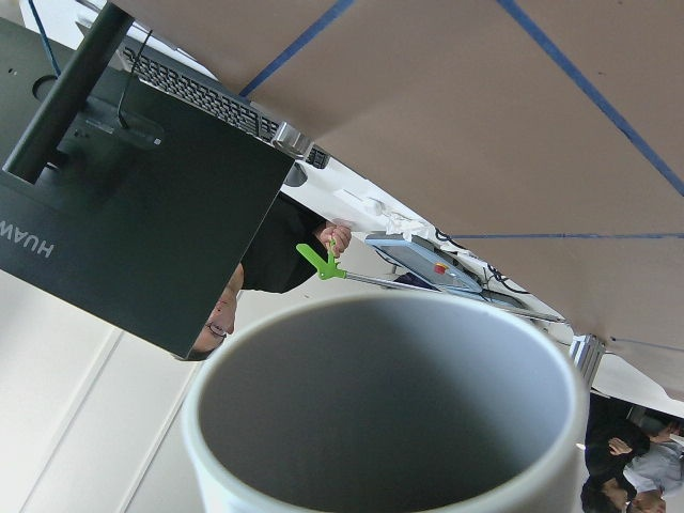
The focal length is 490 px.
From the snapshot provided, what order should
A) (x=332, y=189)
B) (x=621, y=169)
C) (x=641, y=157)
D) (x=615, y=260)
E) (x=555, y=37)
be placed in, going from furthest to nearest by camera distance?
(x=332, y=189) > (x=615, y=260) > (x=621, y=169) > (x=641, y=157) > (x=555, y=37)

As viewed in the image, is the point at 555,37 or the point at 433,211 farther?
the point at 433,211

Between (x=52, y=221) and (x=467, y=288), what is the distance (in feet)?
3.380

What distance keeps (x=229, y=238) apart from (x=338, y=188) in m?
0.536

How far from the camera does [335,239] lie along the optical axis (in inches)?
55.16

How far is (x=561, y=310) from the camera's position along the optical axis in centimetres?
93.1

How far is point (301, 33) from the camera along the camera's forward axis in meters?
0.477

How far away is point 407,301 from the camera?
0.150m

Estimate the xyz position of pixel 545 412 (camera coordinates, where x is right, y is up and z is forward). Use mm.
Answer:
(54, -42, 133)

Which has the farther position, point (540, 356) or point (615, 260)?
point (615, 260)

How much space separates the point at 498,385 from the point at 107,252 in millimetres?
627

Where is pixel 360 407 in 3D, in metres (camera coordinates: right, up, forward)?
(0.005, -0.047, 0.153)

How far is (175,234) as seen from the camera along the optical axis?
26.43 inches

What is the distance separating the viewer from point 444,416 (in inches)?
6.11

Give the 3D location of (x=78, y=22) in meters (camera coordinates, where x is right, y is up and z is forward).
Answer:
(-0.491, 0.430, 0.913)

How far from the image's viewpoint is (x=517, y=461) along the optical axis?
0.145 meters

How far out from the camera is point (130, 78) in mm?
692

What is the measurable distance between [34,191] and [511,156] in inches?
23.93

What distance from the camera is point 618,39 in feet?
1.058

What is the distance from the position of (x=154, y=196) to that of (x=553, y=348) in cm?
63.7

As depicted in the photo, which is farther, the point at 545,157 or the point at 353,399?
the point at 545,157

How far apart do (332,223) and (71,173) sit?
3.083 ft

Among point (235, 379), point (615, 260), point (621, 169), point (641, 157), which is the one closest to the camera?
point (235, 379)
